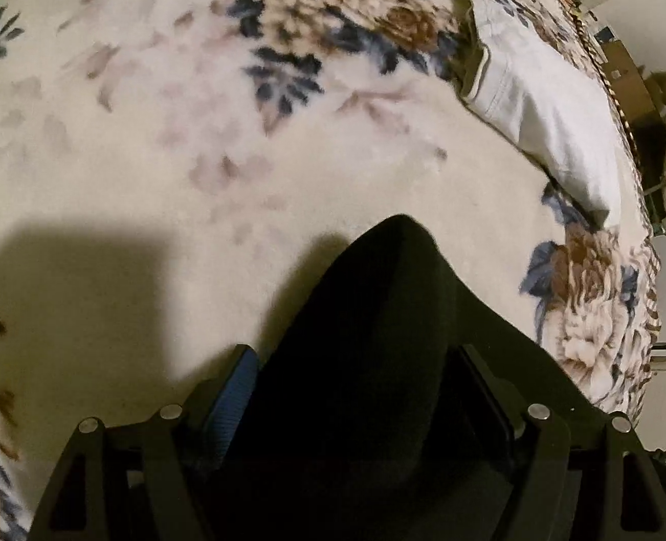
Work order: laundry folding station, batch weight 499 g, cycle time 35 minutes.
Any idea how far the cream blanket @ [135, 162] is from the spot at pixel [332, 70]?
103 mm
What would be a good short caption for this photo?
Gripper reaching for dark fabric
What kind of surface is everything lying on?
A cream, flower-patterned blanket or bedspread
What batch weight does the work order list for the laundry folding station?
The work order lists a batch weight of 499 g.
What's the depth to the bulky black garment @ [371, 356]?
99 mm
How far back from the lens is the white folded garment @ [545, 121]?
164 mm
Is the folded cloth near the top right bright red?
No, it's white.
